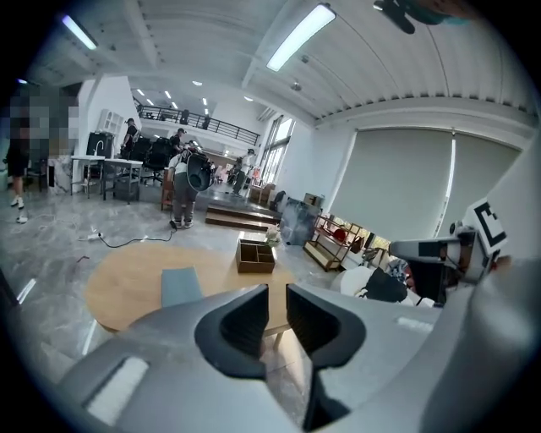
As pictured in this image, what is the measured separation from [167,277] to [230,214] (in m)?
2.13

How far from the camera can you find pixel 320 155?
2493 mm

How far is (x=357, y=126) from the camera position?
1769 millimetres

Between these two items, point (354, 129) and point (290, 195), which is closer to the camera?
point (354, 129)

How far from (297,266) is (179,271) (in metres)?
1.42

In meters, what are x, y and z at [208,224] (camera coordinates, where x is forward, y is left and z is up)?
(1.993, 1.096, -0.084)

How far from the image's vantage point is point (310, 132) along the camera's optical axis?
9.331 ft

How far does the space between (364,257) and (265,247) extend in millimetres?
1507

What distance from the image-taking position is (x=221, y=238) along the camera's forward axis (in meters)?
1.70

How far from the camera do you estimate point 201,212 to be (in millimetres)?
2362

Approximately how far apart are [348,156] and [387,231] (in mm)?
1483

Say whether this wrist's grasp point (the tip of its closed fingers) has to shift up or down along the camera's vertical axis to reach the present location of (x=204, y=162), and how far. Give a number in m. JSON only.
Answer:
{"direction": "up", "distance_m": 0.703}

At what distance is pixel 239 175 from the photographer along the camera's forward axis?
3720mm

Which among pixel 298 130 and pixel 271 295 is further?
pixel 298 130

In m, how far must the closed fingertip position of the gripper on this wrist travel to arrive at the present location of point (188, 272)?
0.54

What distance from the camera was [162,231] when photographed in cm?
133.3

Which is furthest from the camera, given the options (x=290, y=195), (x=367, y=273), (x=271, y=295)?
(x=290, y=195)

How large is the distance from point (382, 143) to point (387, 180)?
67.0cm

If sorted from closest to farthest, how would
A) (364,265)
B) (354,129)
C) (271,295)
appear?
1. (271,295)
2. (364,265)
3. (354,129)

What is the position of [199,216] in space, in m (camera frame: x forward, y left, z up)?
(2.188, 1.402, 0.065)

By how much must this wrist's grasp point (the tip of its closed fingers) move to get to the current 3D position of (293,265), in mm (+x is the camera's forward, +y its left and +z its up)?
(1499, -254, -559)

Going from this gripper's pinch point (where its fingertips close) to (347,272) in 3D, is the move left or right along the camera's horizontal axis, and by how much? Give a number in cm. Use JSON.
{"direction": "right", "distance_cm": 76.1}

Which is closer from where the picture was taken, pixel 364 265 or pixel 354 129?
pixel 364 265

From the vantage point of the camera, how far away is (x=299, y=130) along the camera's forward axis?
325.7cm

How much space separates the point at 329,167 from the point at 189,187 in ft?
7.82

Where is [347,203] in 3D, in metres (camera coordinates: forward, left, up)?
(1.994, -1.267, 0.278)

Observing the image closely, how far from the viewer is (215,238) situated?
1.64m
